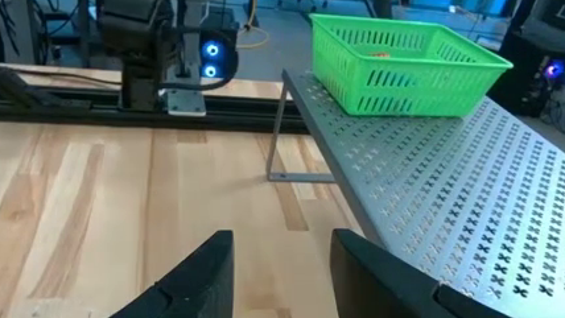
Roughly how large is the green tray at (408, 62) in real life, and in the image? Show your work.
Physical span ≈ 16.2 cm
Edges: (312, 62), (499, 77)
Apparent span = sqrt((499 - 312)^2 + (77 - 62)^2) = 188 px
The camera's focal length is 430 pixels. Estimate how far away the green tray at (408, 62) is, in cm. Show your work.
Depth = focal length * physical span / apparent span = 430 * 16.2 / 188 = 37.1 cm
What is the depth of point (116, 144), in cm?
53.4
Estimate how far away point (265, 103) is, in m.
0.64
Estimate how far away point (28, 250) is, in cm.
37.6
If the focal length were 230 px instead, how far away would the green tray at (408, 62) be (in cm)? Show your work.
Depth = focal length * physical span / apparent span = 230 * 16.2 / 188 = 19.8 cm
